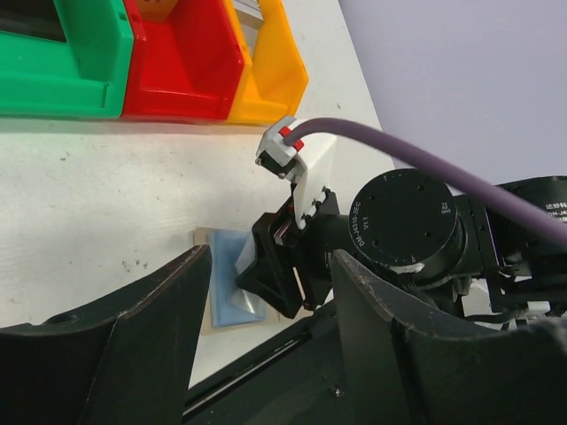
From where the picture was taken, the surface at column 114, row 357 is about 6.8 cm away.
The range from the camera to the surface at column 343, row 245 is 25.4 cm.
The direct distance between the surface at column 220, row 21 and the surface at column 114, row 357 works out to 36.3 cm.
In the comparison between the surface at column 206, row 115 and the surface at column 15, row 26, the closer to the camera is the surface at column 15, row 26.
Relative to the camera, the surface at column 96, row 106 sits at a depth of 27.1 cm.
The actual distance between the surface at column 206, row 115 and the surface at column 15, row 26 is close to 16.5 cm.
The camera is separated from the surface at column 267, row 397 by 36.2 cm.
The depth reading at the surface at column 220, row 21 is 35.1 cm.
